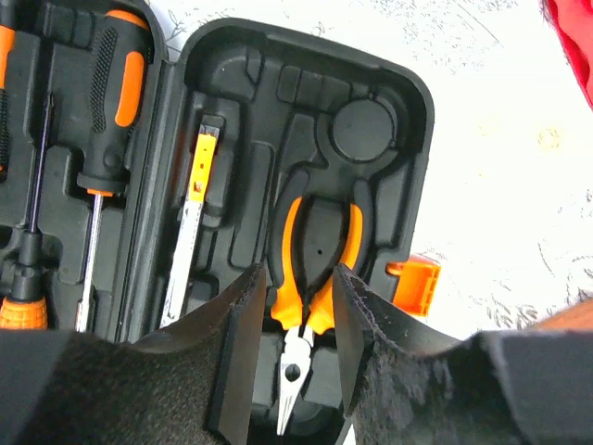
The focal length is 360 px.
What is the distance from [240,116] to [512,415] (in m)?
0.208

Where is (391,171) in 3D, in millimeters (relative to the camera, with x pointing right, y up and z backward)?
(54, 33, -216)

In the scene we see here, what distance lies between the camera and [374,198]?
8.51 inches

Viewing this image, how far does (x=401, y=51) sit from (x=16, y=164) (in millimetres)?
235

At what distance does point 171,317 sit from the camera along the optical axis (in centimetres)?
22.0

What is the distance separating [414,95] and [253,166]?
104 millimetres

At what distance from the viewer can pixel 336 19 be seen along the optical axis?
0.218 meters

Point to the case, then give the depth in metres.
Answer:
[278, 83], 0.223 metres

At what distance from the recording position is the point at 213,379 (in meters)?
0.061

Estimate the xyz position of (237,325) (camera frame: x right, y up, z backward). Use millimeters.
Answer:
(-14, -23, -84)

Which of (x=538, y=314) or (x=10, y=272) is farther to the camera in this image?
(x=538, y=314)

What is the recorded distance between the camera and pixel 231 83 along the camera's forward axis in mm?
222

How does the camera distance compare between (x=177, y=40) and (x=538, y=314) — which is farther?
(x=538, y=314)

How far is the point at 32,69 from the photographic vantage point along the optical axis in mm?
196

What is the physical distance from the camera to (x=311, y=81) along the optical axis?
223 mm

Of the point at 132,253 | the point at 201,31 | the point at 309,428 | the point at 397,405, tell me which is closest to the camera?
the point at 397,405

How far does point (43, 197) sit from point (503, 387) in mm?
243

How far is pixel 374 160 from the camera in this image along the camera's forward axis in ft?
0.741
